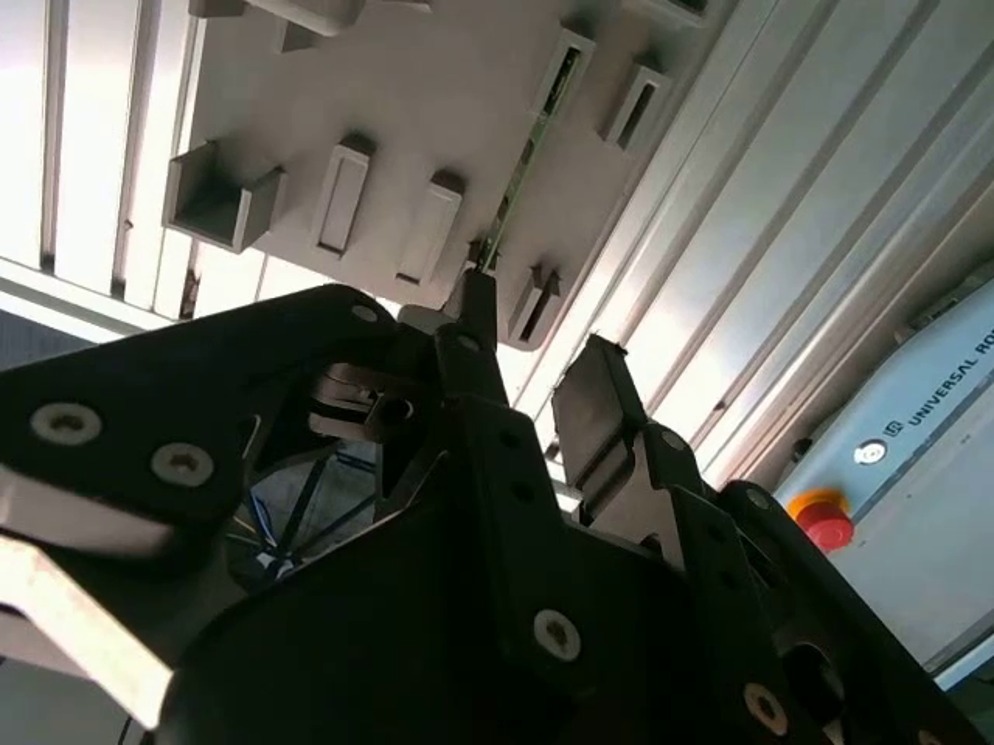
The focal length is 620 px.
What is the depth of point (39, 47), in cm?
28.9
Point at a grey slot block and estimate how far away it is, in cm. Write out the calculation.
Location: (432, 221)
Opposite edges: (409, 281), (451, 176)
Span in pixels = √((451 - 409)² + (281 - 176)²) = 113 px
Real span ≈ 5.8 cm
Depth = focal length × real span / span in pixels = 620 × 5.8 / 113 = 31.8 cm
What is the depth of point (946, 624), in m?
0.43
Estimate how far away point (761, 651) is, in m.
0.08
